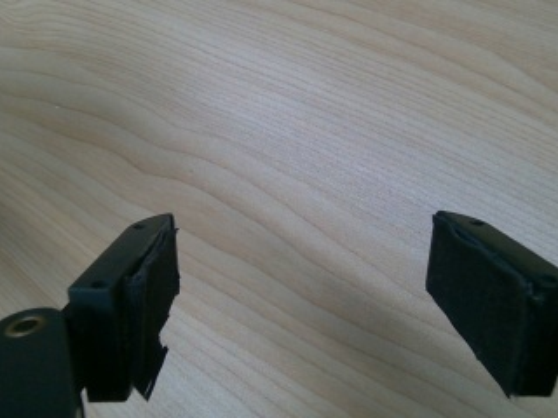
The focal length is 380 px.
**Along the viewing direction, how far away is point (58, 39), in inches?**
8.6 inches

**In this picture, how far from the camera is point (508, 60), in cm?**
17.2 centimeters

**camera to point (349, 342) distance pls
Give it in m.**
0.143 meters

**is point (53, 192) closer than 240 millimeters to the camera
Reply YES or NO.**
YES

